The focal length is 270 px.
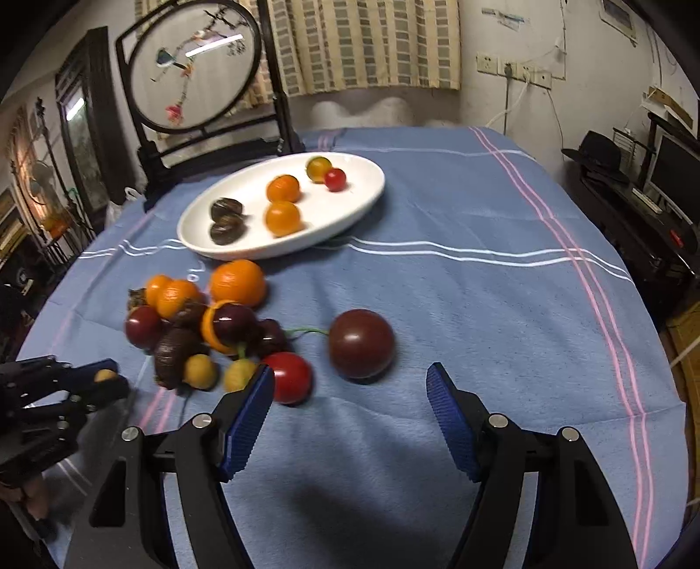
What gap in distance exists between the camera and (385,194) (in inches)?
12.38

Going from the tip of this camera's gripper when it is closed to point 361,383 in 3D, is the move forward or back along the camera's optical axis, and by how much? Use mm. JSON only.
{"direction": "forward", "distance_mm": 28}

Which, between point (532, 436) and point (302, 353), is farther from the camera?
point (302, 353)

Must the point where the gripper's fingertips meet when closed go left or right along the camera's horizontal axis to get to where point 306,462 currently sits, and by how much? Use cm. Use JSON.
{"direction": "left", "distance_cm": 2.5}

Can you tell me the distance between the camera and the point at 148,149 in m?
0.404

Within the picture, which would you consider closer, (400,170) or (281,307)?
(281,307)

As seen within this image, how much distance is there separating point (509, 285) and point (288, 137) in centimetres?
42.4

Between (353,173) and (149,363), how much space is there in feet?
1.065

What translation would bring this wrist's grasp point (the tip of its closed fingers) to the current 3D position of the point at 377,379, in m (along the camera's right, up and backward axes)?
(0.015, -0.013, -0.029)

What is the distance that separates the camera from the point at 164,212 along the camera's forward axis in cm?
39.2

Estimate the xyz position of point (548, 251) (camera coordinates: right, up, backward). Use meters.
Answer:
(0.190, 0.045, -0.205)

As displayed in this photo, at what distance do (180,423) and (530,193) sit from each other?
44.2 cm

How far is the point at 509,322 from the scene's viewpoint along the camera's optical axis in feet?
0.559

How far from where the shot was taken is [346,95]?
859 millimetres

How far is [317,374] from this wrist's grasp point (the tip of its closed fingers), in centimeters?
3.9

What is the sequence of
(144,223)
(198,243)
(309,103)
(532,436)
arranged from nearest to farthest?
(532,436) < (198,243) < (144,223) < (309,103)

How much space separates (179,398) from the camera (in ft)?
0.514

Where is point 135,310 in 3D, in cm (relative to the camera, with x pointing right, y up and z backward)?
(-18.7, -1.0, -17.9)

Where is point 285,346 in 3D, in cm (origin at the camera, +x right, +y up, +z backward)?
(-4.1, -3.1, -16.5)

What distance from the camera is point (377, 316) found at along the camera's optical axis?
150 millimetres

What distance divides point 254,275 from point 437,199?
8.97 inches

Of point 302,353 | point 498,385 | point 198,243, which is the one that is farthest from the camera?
point 198,243

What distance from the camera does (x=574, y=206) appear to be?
251 mm

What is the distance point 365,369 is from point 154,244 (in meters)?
0.374

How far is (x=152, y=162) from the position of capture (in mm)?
427

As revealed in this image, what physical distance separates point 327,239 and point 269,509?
9.05 inches

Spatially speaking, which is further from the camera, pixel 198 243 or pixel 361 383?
pixel 198 243
